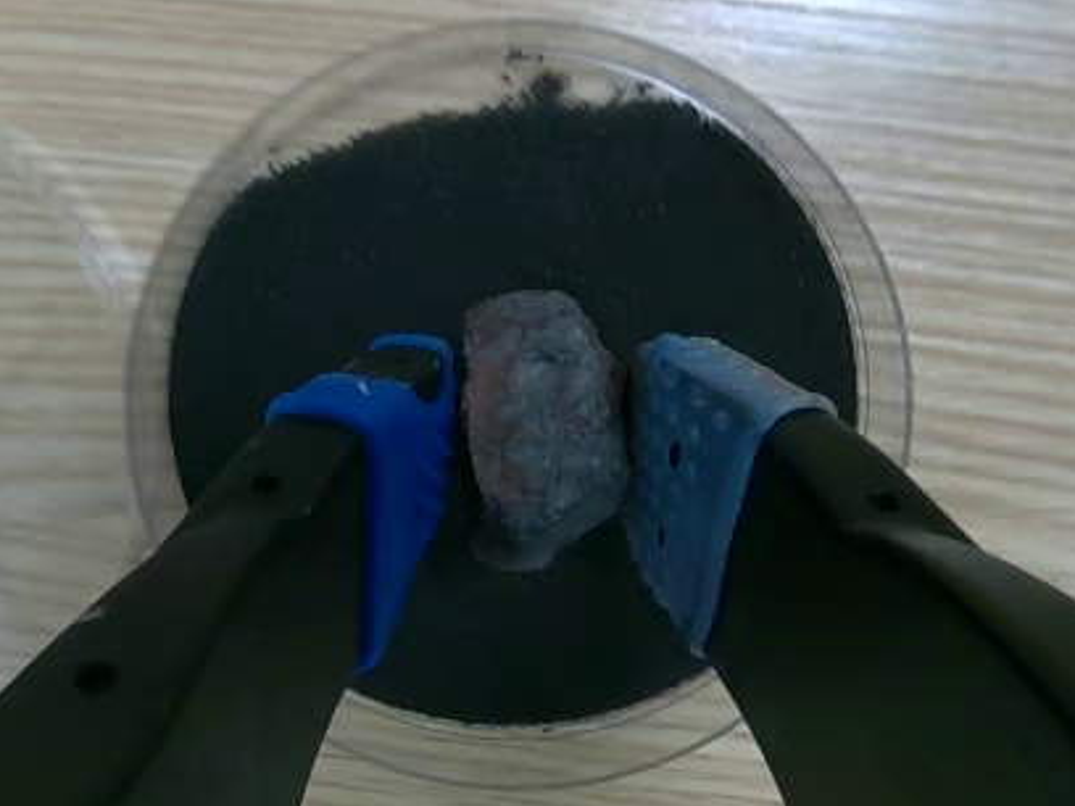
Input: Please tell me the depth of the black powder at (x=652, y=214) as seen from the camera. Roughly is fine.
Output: Looks like 134mm.
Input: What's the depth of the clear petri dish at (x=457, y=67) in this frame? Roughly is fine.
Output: The clear petri dish at (x=457, y=67) sits about 134mm away.
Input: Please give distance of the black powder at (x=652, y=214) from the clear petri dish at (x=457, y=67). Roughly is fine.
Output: I get 32mm.
